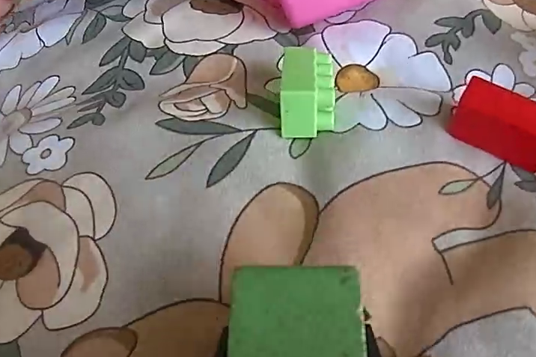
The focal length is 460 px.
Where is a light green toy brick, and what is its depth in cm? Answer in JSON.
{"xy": [304, 104], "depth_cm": 17.0}
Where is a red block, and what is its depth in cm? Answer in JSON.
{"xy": [502, 122], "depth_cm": 16.0}
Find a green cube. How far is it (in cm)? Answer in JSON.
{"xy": [296, 334], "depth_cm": 9.9}
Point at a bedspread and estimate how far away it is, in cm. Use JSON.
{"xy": [450, 250], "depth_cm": 14.5}
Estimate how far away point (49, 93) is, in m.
0.206
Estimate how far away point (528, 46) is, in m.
0.209
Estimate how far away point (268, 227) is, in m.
0.153
